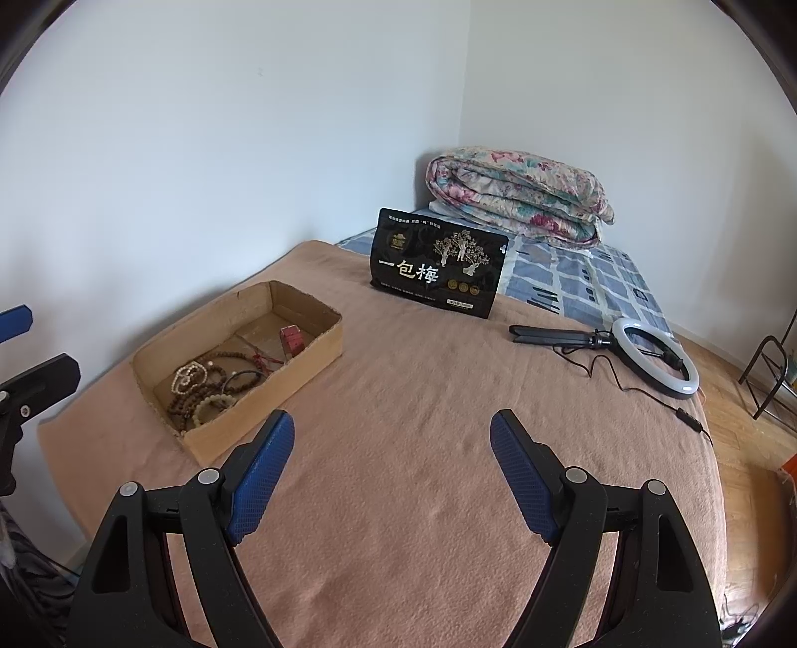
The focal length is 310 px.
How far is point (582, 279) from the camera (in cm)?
79.3
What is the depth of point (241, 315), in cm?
43.6
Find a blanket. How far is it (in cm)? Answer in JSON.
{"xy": [535, 196], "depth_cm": 96.4}
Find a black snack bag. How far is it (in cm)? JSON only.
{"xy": [436, 261], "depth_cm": 52.5}
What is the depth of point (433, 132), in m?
1.105
